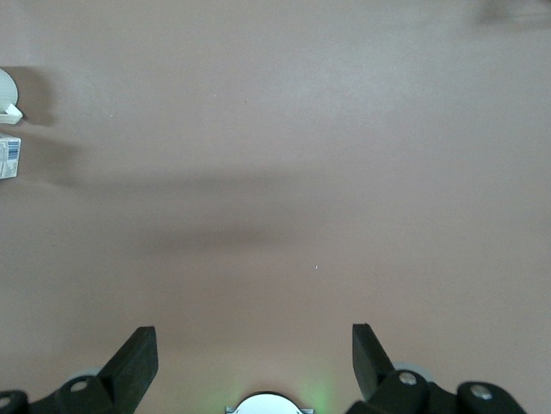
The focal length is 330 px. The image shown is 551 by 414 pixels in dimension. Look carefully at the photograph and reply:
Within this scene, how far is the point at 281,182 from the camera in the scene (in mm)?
577

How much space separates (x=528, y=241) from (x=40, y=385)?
3.351 feet

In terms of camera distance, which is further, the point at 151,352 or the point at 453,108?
the point at 453,108

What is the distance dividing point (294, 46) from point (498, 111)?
13.46 inches

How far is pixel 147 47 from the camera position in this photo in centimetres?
53.5

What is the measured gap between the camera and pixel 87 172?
594mm

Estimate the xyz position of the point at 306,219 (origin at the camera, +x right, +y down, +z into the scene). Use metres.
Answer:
(0.052, 0.020, 0.590)

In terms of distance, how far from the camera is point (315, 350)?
65.6cm

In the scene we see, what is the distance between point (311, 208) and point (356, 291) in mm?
182

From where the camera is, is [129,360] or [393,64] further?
[393,64]

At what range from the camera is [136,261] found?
63.3 cm

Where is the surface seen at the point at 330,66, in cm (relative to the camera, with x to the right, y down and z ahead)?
(8.3, -22.4, 52.5)

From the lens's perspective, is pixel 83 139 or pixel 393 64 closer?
pixel 393 64

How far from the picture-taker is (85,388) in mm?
102

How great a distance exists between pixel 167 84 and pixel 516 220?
0.633 meters

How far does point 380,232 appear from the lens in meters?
0.587

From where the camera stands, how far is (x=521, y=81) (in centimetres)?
51.3
